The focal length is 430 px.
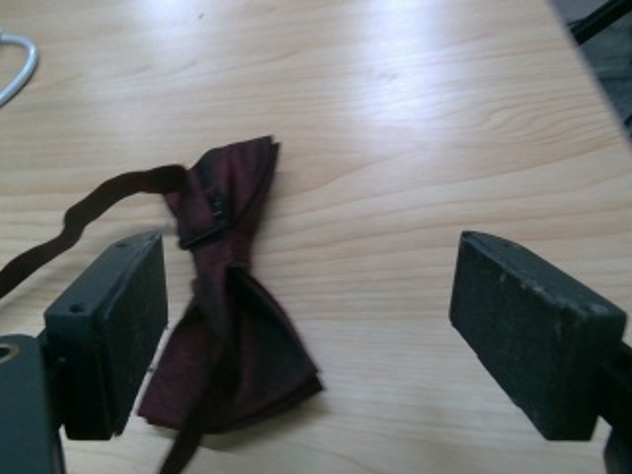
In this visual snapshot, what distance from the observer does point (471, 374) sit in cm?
14.1

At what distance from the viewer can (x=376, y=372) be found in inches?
5.64

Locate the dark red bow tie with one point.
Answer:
[228,297]

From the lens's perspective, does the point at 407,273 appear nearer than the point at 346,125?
Yes

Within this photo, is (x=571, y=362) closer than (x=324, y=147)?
Yes

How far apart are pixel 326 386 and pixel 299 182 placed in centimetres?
9.3

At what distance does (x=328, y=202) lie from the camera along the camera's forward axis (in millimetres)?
188

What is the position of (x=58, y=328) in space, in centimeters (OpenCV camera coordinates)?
(-4.1, 1.5, 6.4)

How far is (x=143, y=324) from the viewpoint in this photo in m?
0.084

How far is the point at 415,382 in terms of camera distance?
141mm

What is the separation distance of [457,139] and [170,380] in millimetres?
159

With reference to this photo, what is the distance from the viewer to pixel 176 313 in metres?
0.162

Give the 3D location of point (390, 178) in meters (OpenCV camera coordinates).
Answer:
(0.032, -0.026, 0.193)

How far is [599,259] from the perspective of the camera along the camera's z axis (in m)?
0.161

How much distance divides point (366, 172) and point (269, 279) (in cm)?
6.8

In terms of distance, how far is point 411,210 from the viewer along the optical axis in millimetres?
182

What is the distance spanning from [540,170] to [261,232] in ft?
0.391
